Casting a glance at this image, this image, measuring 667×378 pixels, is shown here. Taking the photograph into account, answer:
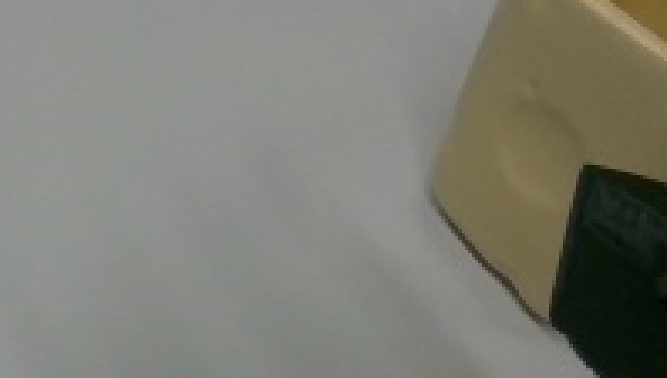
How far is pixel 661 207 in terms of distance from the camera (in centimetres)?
8.6

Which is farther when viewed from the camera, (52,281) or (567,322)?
(52,281)

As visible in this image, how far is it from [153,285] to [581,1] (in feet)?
0.505

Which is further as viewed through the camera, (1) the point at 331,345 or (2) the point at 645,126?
(1) the point at 331,345

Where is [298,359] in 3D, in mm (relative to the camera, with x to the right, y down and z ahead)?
(-12, 55, 239)

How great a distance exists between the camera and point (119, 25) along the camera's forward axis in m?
0.325

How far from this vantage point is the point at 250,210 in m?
0.272

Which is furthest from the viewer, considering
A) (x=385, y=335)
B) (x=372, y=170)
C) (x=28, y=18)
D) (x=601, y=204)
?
(x=28, y=18)

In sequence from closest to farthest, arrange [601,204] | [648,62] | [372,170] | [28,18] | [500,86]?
[601,204], [648,62], [500,86], [372,170], [28,18]

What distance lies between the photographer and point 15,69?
0.974ft

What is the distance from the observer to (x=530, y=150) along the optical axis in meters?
0.227

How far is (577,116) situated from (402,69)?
0.136 metres

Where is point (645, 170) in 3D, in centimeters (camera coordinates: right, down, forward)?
(7.5, -0.5, 19.8)

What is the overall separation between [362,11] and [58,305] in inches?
7.95

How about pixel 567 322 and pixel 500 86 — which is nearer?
pixel 567 322

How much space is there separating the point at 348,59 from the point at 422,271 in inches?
4.37

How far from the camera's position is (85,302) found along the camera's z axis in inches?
9.33

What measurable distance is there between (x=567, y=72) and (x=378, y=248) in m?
0.096

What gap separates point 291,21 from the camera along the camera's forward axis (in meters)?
0.343

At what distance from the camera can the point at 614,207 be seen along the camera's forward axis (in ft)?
0.295

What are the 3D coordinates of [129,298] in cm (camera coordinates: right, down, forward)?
(-6.9, 3.7, 24.1)

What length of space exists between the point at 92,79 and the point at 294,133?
90mm

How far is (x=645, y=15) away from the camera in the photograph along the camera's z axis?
0.874 ft
